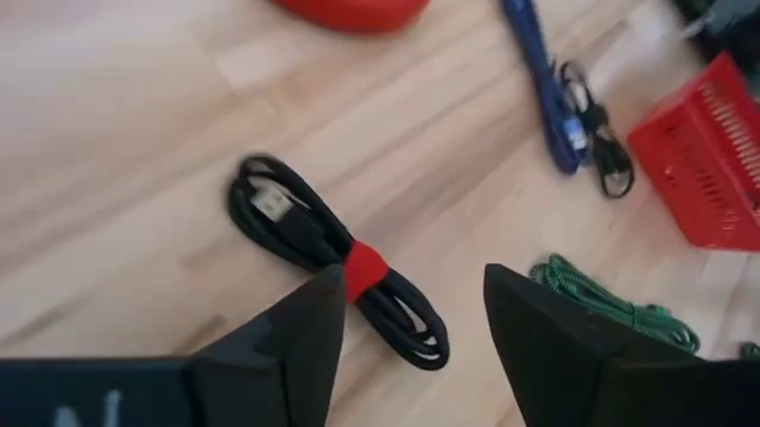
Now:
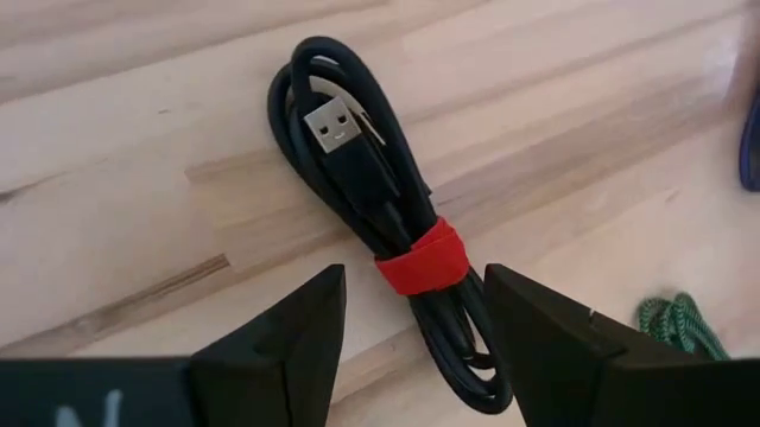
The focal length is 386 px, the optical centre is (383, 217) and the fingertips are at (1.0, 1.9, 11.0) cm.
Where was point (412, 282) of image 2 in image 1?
[353, 287]
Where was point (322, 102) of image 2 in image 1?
[261, 191]
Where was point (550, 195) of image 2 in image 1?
[435, 213]
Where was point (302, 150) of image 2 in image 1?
[255, 223]
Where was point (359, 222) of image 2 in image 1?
[305, 260]
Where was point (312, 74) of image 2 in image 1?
[253, 176]
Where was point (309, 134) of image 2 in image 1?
[258, 212]
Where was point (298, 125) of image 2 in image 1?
[248, 208]
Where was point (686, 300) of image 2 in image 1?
[558, 259]
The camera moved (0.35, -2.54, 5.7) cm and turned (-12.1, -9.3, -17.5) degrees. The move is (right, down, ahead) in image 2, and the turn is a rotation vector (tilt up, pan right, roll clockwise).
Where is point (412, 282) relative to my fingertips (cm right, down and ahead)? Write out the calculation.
In image 1: (353, 287)
Lens distortion: small
With the camera's turn undone = (353, 287) rotated by (12.1, 9.3, 17.5) degrees = (408, 203)
Shift in y = 203 - 282 = -79 px
Pixels from centre = 203 - 217 = -14 px
Depth = (focal length * move down - pixels from centre * move ahead) / shift = (386 * (-2.54) - (-14) * 5.7) / (-79) = (-980.44 - (-79.8)) / (-79) = -900.64 / (-79) = 11.4 cm
Right of the camera = (x - centre x) * depth / focal length = (412 - 383) * 11.4 / 386 = 0.9 cm
Down from the camera = (y - centre y) * depth / focal length = (282 - 217) * 11.4 / 386 = 1.9 cm
Offset = (right, down, depth) - fingertips = (0.9, 1.9, 11.4) - (1.0, 1.9, 11.0) = (-0.1, 0.0, 0.4) cm
Would the fingertips close on that exact spot? yes
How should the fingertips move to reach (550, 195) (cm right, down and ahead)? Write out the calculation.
In image 1: (435, 213)
Lens distortion: small
With the camera's turn undone = (435, 213) rotated by (12.1, 9.3, 17.5) degrees = (513, 156)
Shift in y = 156 - 195 = -39 px
Pixels from centre = 156 - 217 = -61 px
Depth = (focal length * move down - pixels from centre * move ahead) / shift = (386 * (-2.54) - (-61) * 5.7) / (-39) = (-980.44 - (-347.7)) / (-39) = -632.74 / (-39) = 16.2 cm
Right of the camera = (x - centre x) * depth / focal length = (550 - 383) * 16.2 / 386 = 7.0 cm
Down from the camera = (y - centre y) * depth / focal length = (195 - 217) * 16.2 / 386 = -0.9 cm
Offset = (right, down, depth) - fingertips = (7.0, -0.9, 16.2) - (1.0, 1.9, 11.0) = (6.0, -2.8, 5.2) cm
Would the fingertips close on that exact spot? no
